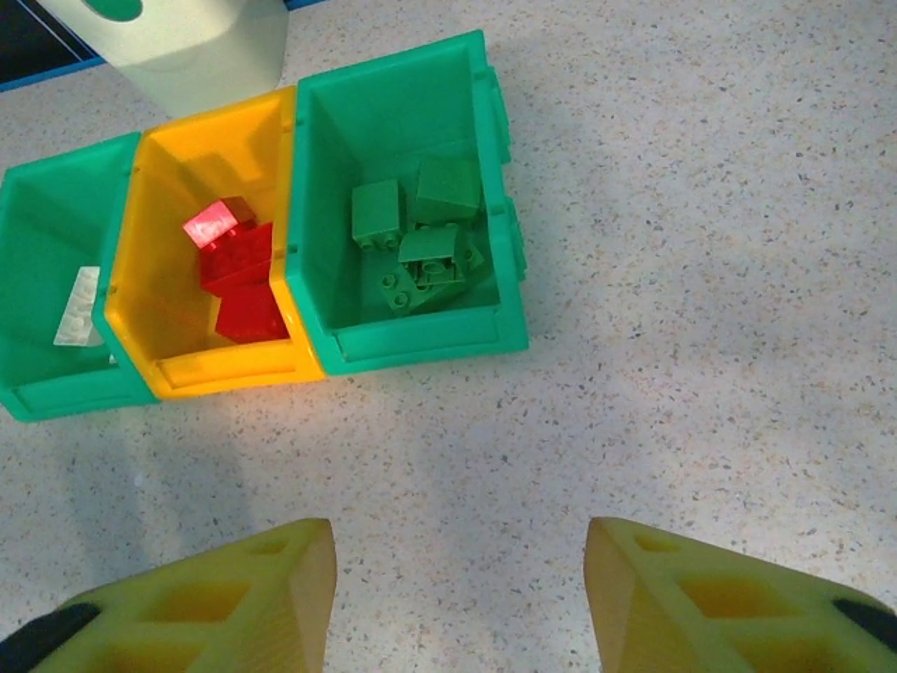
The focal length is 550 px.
1. What is the depth gap between the gripper fingertips and the orange bin at (x=224, y=368), along the approach direction only?
Approx. 8.7 inches.
2. For alignment with the orange bin at (x=224, y=368), what lateral step should the arm take?
Should be 5.5 inches left.
